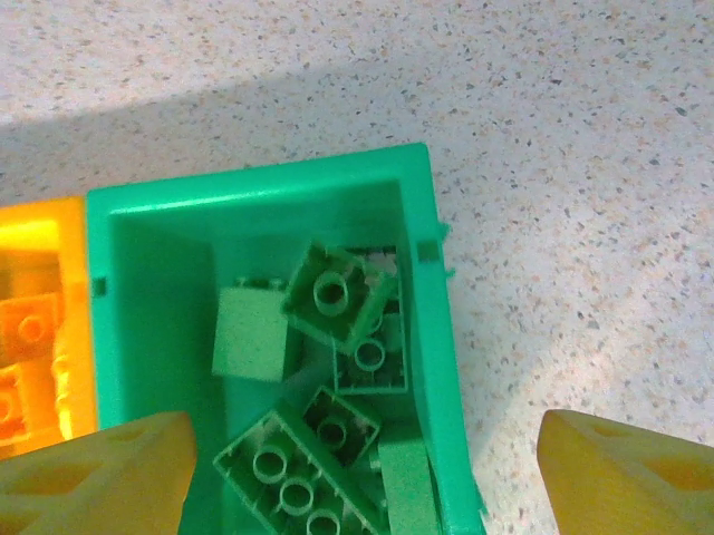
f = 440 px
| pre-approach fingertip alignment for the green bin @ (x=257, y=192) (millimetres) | left 35, up 32 |
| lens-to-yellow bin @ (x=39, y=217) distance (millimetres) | 155 |
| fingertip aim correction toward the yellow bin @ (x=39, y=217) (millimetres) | left 117, up 21 |
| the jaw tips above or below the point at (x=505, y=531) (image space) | above |
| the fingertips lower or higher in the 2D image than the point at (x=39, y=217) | lower |
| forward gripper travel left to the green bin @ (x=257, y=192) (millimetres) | 73 |
